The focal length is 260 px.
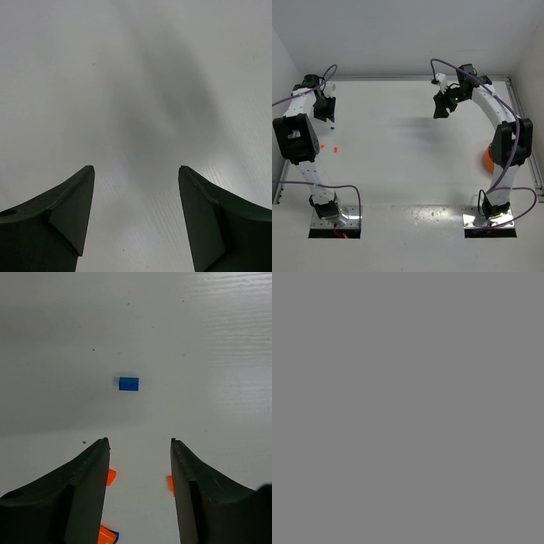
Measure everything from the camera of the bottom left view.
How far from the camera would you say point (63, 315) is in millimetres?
190

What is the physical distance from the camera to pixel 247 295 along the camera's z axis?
17.7 centimetres

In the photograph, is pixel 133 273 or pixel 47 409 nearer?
pixel 133 273

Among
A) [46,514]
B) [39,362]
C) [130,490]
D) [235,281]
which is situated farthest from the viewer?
[130,490]

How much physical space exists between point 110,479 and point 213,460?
10.4 cm

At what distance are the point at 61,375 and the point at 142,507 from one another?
17.0 centimetres

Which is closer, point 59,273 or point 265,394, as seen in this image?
point 59,273

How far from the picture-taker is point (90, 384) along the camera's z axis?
0.216 metres

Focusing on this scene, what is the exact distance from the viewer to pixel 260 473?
25.9 centimetres

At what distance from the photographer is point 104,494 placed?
0.425 feet

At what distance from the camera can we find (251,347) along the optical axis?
0.195 m

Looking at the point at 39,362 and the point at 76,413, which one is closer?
the point at 39,362

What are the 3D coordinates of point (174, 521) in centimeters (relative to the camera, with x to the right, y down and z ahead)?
(4.5, 13.3, 29.9)

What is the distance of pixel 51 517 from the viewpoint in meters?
0.063

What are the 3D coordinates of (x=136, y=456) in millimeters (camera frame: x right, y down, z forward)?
(1, 47, 252)

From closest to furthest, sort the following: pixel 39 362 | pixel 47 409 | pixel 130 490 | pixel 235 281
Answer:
pixel 235 281
pixel 39 362
pixel 47 409
pixel 130 490

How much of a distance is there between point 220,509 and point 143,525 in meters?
0.288

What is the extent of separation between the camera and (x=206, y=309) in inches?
7.21

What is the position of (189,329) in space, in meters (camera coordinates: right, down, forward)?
(0.040, -0.058, 0.190)

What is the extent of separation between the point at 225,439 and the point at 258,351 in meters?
0.086

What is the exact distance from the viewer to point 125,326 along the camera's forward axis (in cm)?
19.2

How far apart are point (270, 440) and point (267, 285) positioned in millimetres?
137
